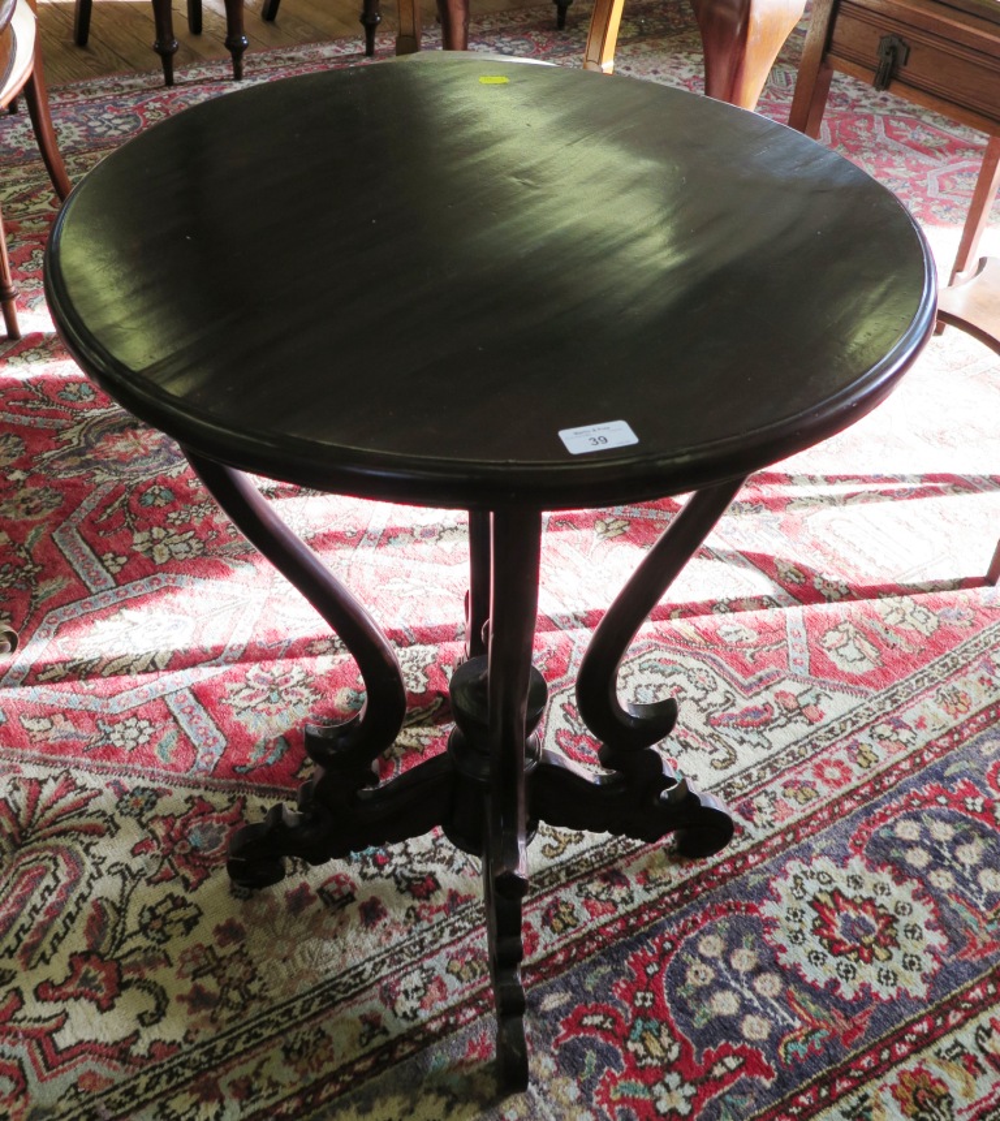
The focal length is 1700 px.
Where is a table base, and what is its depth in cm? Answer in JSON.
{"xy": [485, 733], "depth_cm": 138.4}
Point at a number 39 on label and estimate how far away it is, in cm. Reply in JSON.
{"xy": [598, 438], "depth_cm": 104.6}
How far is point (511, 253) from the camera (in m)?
1.196
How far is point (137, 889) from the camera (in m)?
1.451
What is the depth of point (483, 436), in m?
1.047
